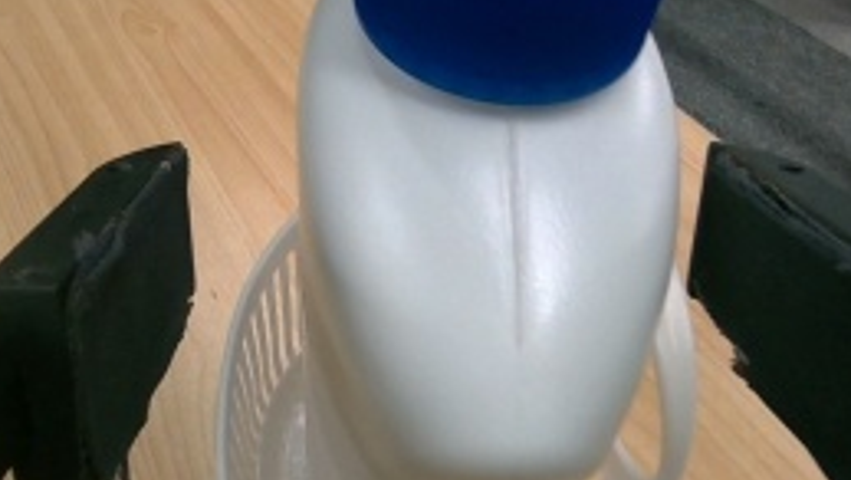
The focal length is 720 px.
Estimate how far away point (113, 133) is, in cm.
34.8
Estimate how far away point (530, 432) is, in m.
0.07
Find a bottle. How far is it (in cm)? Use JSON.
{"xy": [491, 169], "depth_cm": 8.0}
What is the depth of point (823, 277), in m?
0.07
